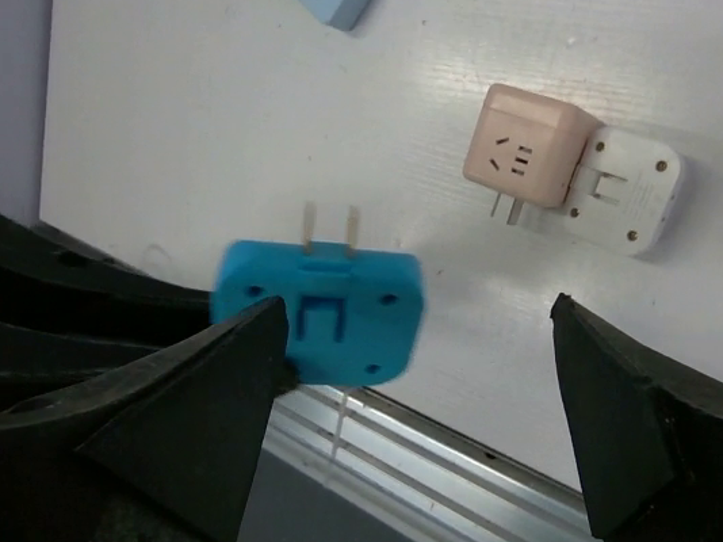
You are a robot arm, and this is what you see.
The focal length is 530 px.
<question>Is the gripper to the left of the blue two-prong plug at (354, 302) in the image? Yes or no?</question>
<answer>No.</answer>
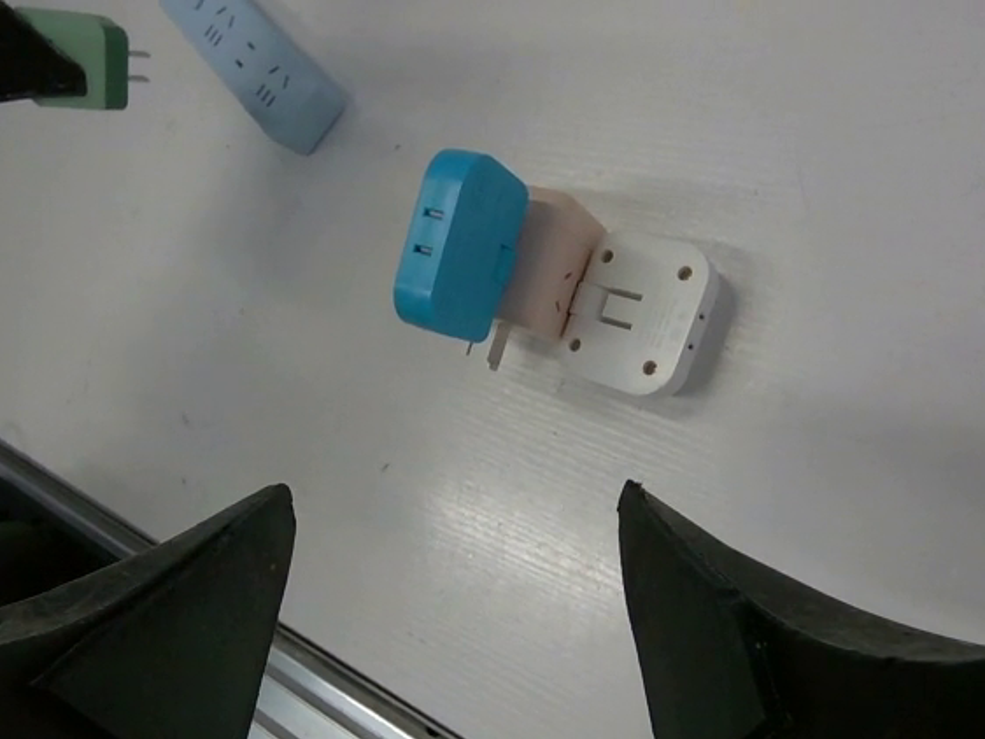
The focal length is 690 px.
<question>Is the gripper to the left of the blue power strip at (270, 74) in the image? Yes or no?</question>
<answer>No.</answer>
